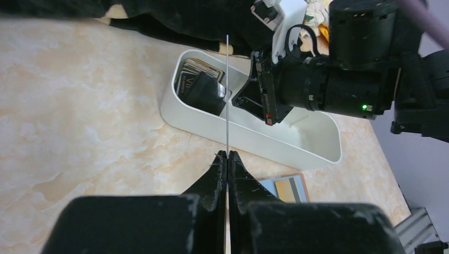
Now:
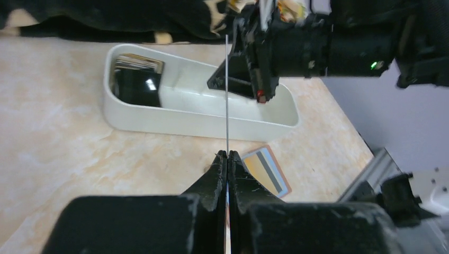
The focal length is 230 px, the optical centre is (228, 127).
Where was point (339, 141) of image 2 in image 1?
[375, 188]
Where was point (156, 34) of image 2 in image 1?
[220, 44]
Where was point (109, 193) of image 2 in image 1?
[148, 181]
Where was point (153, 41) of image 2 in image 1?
[217, 50]
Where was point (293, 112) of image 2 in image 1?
[336, 148]
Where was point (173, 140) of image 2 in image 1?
[214, 146]
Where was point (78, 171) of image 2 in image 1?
[127, 154]
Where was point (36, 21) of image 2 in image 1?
[126, 16]
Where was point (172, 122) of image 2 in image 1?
[219, 130]
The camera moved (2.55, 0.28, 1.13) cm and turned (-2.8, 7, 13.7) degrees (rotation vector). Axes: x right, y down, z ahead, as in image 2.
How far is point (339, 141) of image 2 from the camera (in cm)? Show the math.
Match in image 1: (375, 188)
Lens distortion: small
Corrected for the turn = (375, 188) rotated by (2.8, -7, -13.7) degrees = (345, 142)
Disparity in x = 345 - 339 = 6 px, too small to triangulate
Depth ≈ 62.6 cm
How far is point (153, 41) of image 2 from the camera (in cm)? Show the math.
Match in image 1: (217, 50)
Lens distortion: small
Corrected for the turn = (217, 50) rotated by (2.8, -7, -13.7) degrees = (168, 44)
Disparity in x = 168 - 153 = 15 px
Pixels from centre = 168 - 228 = -60 px
Depth = (focal length × move right - pixels from centre × move ahead) / disparity = (230 × 2.55 - (-60) × 1.13) / 15 = (586.5 - (-67.8)) / 15 = 654.3 / 15 = 43.6 cm
